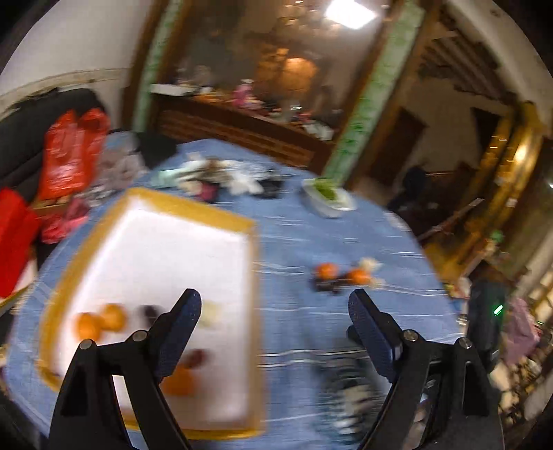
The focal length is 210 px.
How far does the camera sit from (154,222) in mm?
311

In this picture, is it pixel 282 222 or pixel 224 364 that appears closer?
pixel 224 364

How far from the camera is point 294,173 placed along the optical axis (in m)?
0.706

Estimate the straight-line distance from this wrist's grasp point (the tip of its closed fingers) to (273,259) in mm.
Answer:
234

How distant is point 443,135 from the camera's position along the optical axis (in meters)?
3.553

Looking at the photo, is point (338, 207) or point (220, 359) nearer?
point (220, 359)

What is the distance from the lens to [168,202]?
1.058 ft

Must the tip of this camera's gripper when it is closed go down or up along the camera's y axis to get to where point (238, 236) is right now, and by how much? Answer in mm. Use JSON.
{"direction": "up", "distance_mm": 29}

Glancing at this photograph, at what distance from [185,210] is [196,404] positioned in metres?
0.287

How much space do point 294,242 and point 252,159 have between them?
385 millimetres

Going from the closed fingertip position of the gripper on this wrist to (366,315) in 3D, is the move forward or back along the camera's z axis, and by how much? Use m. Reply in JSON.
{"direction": "back", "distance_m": 0.044}

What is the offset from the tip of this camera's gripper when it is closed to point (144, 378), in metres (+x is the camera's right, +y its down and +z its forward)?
(-0.043, 0.013, -0.083)

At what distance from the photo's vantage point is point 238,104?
1.085m

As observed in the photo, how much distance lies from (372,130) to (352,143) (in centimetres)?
18.1

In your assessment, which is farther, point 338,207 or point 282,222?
point 338,207

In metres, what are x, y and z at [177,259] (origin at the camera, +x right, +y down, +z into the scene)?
(-0.140, 0.039, 0.282)

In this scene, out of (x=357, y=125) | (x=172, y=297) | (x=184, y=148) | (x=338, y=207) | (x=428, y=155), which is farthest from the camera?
(x=428, y=155)

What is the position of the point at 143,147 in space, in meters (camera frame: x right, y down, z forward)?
(-0.719, -0.463, 0.930)

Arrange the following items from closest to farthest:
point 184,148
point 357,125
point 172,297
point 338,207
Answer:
1. point 172,297
2. point 338,207
3. point 184,148
4. point 357,125

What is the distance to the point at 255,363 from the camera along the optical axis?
19.3 centimetres

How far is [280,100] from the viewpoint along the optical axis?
118.8 cm

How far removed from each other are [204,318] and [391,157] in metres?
5.284

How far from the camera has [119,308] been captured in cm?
18.0

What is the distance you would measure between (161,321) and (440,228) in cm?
252.2

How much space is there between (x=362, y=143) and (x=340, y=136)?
0.255 metres

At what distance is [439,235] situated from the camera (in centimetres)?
187.3

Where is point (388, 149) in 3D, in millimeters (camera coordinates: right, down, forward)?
(2637, -1945, 4177)
